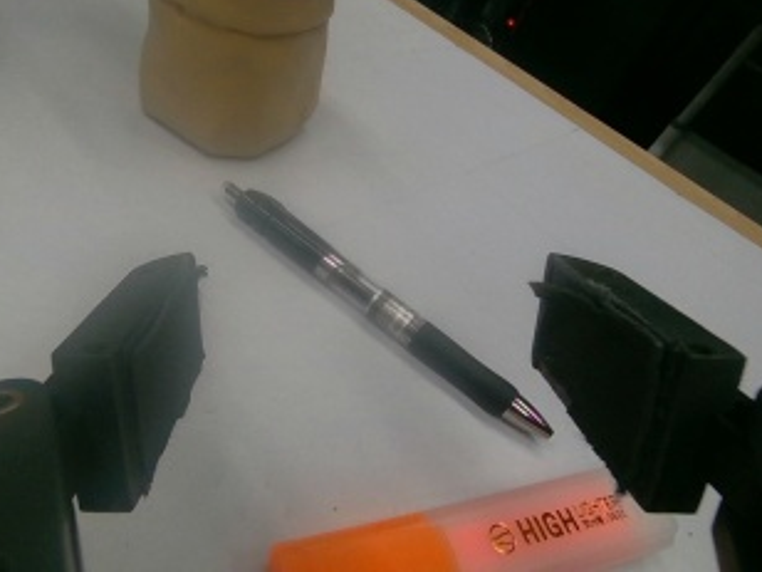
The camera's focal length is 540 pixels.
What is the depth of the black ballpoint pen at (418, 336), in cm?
19.5
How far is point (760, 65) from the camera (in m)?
1.270
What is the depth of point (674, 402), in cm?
6.8
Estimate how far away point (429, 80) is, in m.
0.370
